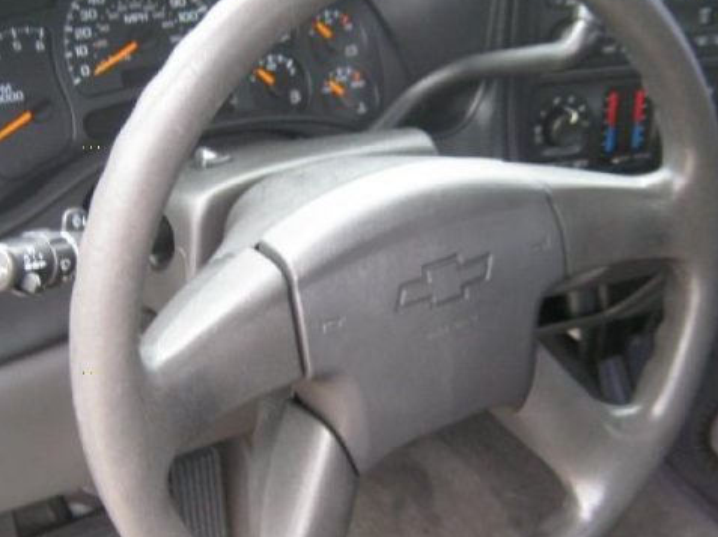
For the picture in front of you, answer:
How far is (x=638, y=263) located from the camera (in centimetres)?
135

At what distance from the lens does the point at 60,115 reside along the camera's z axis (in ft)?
3.86

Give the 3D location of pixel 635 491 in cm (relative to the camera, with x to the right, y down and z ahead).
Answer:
(25, 20, 114)

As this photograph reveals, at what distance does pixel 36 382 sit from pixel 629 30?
2.06 ft

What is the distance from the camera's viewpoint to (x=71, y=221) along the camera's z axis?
1154 mm

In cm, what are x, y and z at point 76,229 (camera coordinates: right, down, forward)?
(-25, -3, 114)

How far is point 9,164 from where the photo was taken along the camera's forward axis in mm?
1173

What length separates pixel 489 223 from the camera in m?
1.00

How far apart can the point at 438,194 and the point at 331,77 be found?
384 mm

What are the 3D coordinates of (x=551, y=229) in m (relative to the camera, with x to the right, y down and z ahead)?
(0.16, -0.03, 1.04)

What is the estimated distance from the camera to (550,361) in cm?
111

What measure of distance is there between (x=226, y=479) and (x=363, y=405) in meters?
0.69

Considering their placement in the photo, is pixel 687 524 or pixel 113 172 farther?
pixel 687 524

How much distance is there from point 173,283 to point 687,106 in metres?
0.47

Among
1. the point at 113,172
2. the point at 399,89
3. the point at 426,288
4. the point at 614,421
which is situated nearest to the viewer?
the point at 113,172

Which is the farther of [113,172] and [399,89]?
[399,89]

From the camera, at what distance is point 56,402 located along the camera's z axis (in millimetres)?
1237

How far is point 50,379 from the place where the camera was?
122 centimetres

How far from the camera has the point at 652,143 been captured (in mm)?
1558

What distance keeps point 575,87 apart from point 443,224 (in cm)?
56

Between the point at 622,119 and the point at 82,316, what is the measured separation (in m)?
0.87

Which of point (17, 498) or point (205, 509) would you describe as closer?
point (17, 498)

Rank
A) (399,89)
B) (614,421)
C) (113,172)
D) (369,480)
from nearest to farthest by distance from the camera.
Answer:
(113,172) < (614,421) < (399,89) < (369,480)
